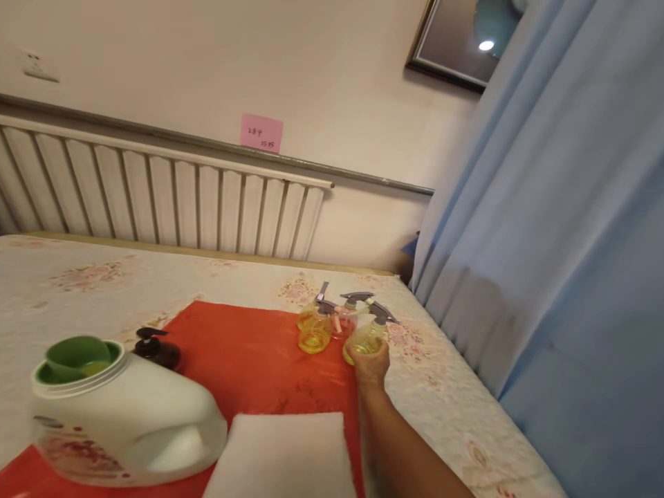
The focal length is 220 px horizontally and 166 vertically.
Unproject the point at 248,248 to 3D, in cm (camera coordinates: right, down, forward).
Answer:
(-40.2, -0.5, 111.5)

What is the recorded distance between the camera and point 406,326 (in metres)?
0.731

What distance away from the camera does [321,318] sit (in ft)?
1.702

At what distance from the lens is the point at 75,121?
768mm

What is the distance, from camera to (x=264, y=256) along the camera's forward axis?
114.6 cm

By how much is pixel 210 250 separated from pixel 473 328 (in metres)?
1.144

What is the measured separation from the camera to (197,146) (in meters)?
0.826

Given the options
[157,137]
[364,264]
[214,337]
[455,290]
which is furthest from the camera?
[364,264]

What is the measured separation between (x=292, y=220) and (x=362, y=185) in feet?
1.244

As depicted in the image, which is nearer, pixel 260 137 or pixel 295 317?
pixel 295 317

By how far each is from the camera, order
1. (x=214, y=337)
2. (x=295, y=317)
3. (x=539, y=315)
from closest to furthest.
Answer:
1. (x=539, y=315)
2. (x=214, y=337)
3. (x=295, y=317)

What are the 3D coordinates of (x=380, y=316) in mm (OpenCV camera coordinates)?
(104, 191, 469)

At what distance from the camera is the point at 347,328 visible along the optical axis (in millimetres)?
642

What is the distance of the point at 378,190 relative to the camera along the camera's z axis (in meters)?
0.979

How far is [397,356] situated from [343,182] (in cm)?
85.4

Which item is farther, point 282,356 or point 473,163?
point 473,163

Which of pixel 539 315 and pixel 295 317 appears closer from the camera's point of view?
pixel 539 315

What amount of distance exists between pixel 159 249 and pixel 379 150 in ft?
3.811

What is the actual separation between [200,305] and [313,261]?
0.612 meters

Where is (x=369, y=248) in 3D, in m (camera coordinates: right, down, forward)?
(0.209, -0.006, 1.198)

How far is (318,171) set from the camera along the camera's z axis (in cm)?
90.0

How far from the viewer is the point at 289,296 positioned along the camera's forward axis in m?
0.801

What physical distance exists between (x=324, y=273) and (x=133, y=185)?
0.885 metres
